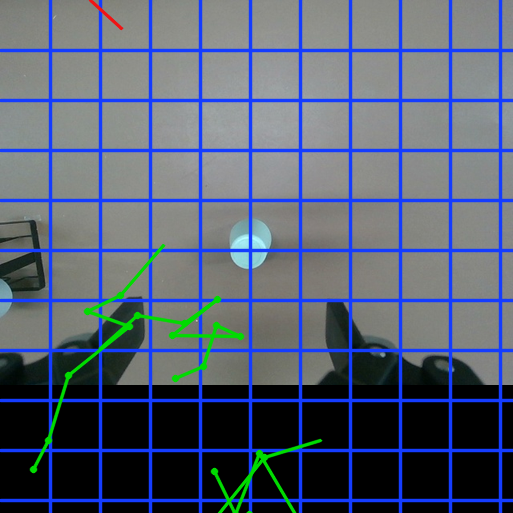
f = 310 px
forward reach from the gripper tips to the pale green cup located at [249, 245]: 312 mm
